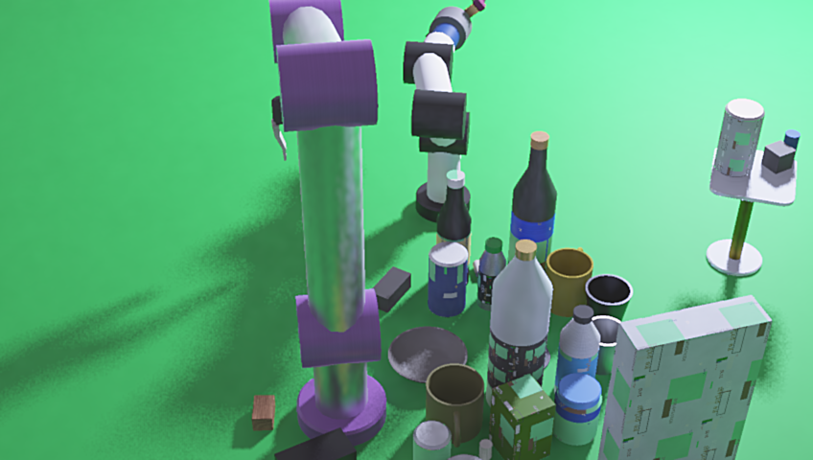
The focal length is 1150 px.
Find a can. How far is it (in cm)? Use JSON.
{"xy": [739, 137], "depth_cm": 192.8}
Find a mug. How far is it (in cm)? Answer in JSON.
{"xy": [455, 391], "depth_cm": 181.4}
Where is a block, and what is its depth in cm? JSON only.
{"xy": [392, 288], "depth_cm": 199.6}
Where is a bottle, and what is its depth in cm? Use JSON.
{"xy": [489, 270], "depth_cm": 194.4}
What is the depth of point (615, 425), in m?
1.63
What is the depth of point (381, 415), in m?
1.76
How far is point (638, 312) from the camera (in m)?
2.00
